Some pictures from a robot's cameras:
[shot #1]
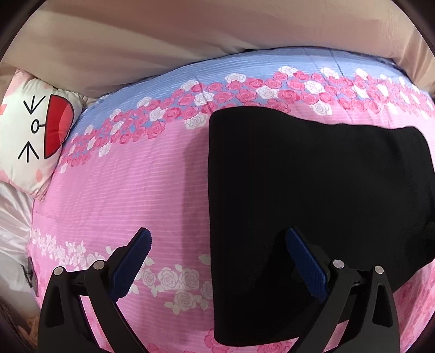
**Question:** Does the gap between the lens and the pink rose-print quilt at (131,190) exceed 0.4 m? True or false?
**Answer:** false

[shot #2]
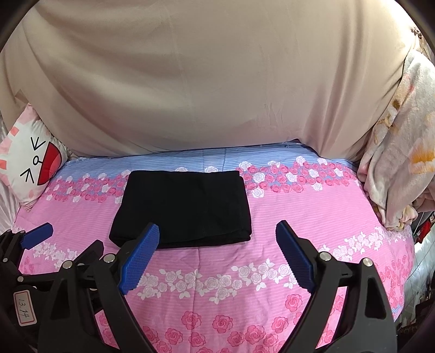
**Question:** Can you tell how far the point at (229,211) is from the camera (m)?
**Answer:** 0.383 m

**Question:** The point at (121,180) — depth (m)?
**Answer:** 0.448 m

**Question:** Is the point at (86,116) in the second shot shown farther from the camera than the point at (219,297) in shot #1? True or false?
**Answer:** true

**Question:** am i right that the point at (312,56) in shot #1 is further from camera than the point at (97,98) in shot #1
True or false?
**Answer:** false

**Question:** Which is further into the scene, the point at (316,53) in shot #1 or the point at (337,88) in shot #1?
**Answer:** the point at (316,53) in shot #1

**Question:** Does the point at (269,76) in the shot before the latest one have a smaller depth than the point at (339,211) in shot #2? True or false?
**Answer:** true

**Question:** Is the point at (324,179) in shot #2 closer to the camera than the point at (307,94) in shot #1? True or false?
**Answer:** false

